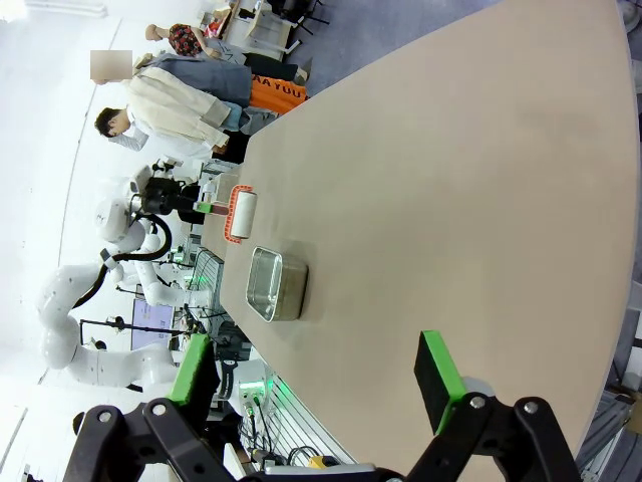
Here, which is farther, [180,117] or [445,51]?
[180,117]

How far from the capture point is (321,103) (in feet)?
2.368

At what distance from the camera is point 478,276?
32.9 cm

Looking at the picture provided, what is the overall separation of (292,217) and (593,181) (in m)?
0.594

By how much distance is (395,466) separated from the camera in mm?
371

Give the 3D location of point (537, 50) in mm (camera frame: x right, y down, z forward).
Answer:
(217, -200, 284)

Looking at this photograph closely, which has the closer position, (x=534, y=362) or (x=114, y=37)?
(x=534, y=362)

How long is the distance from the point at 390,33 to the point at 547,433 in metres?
2.651

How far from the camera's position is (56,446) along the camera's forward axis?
2844mm

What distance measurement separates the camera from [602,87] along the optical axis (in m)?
0.222

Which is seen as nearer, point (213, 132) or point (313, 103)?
point (313, 103)

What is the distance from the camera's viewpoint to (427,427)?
344 mm

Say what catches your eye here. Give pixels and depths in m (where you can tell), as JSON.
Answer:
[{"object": "table", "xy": [451, 182], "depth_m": 0.378}, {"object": "pan", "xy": [276, 282]}]

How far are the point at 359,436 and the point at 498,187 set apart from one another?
353 millimetres

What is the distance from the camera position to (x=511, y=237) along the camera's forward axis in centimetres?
30.3

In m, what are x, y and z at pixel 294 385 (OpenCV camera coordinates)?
(-0.052, 0.250, 0.630)

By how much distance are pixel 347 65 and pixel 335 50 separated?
410 mm

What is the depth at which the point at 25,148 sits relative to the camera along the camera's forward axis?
3.838m
